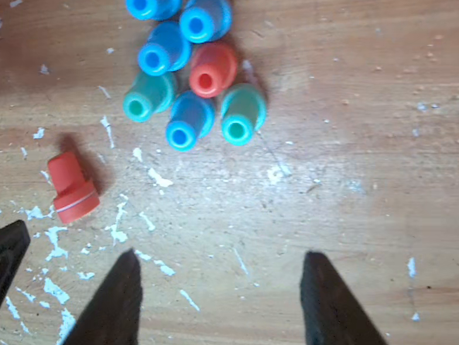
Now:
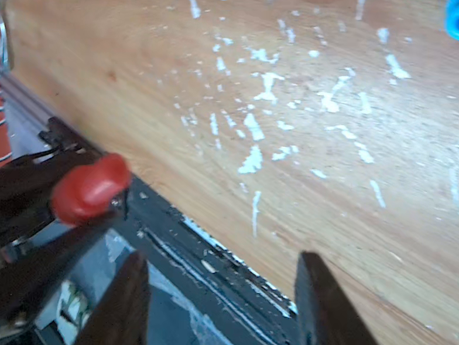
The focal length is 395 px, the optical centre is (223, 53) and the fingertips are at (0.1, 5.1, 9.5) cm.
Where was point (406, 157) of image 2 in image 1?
[197, 254]
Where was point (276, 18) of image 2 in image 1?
[38, 171]
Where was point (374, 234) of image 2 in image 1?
[203, 340]
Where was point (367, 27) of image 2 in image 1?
[123, 152]
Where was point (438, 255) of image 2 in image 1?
[255, 330]
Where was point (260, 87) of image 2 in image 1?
[48, 245]
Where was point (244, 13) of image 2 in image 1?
[3, 176]
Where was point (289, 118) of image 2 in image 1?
[87, 266]
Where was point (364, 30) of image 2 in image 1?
[121, 155]
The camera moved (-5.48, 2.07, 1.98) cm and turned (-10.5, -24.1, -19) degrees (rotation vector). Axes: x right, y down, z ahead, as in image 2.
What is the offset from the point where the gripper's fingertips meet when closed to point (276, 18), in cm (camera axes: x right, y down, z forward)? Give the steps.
In image 1: (38, 171)
Lens distortion: small
Corrected for the turn = (38, 171) rotated by (10.5, 24.1, 19) degrees = (203, 56)
Disparity in x = 203 − 276 = -73 px
Pixels from centre = 203 − 223 = -20 px
Depth = (focal length × move right − pixels from centre × move ahead) ÷ disparity = (395 × (-5.48) − (-20) × 1.98) ÷ (-73) = (-2164.6 − (-39.6)) ÷ (-73) = -2125 ÷ (-73) = 29.1 cm
Right of the camera ≈ 3.9 cm
Down from the camera ≈ -2.4 cm
From the fingertips = (right, down, depth) − fingertips = (3.9, -2.4, 29.1) − (0.1, 5.1, 9.5) = (3.8, -7.5, 19.6) cm
Is that point where the fingertips would close? no
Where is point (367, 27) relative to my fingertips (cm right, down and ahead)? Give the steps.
In image 1: (123, 152)
Lens distortion: small
Corrected for the turn = (123, 152) rotated by (10.5, 24.1, 19) degrees = (276, 67)
Disparity in x = 276 − 367 = -91 px
Pixels from centre = 276 − 223 = 53 px
Depth = (focal length × move right − pixels from centre × move ahead) ÷ disparity = (395 × (-5.48) − 53 × 1.98) ÷ (-91) = (-2164.6 − 104.94) ÷ (-91) = -2269.54 ÷ (-91) = 24.9 cm
Right of the camera = (x − centre x) × depth ÷ focal length = (367 − 223) × 24.9 ÷ 395 = 9.1 cm
Down from the camera = (y − centre y) × depth ÷ focal length = (27 − 53) × 24.9 ÷ 395 = -1.6 cm
From the fingertips = (right, down, depth) − fingertips = (9.1, -1.6, 24.9) − (0.1, 5.1, 9.5) = (9.0, -6.7, 15.4) cm
Is that point where the fingertips would close? no
